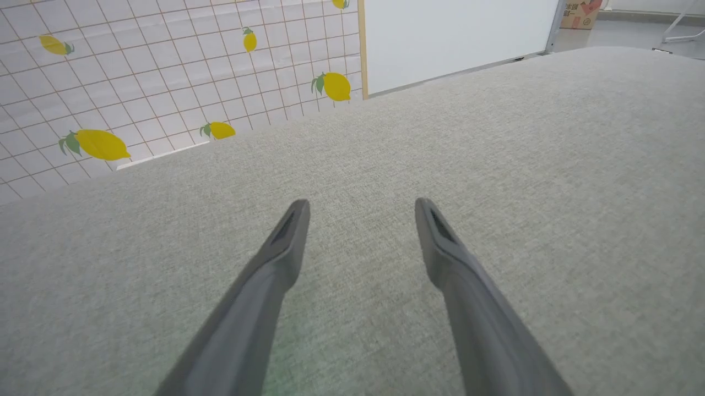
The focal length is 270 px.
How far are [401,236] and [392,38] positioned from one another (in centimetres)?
98.9

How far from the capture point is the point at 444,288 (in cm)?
8.1

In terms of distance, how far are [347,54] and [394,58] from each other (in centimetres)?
31.4

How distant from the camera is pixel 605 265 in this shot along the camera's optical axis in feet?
0.344

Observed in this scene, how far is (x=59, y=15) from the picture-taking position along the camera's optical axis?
44.9cm

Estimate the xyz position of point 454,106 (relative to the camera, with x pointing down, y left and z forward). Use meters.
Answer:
(-0.074, -0.093, 0.242)

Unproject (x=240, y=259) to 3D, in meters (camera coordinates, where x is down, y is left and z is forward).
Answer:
(0.032, 0.050, 0.121)

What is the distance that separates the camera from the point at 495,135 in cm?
19.3

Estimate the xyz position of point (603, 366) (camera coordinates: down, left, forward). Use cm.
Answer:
(5.6, -7.9, 7.9)

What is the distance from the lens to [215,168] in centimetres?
19.1

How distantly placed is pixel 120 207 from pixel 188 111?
0.573 metres

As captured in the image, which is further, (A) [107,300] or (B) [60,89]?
(B) [60,89]

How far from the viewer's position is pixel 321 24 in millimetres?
668

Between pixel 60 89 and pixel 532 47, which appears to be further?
pixel 532 47

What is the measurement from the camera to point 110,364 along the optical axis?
0.090 m

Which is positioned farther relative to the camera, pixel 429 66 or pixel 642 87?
pixel 429 66

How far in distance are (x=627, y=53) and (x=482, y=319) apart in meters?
0.515

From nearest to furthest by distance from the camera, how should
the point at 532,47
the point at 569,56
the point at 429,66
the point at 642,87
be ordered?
1. the point at 642,87
2. the point at 569,56
3. the point at 429,66
4. the point at 532,47

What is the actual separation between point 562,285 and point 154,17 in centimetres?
73.7

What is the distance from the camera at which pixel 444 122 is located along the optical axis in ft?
0.710

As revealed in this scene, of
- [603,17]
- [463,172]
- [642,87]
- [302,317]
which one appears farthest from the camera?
[603,17]

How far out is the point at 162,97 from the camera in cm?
60.0

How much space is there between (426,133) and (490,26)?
1233mm
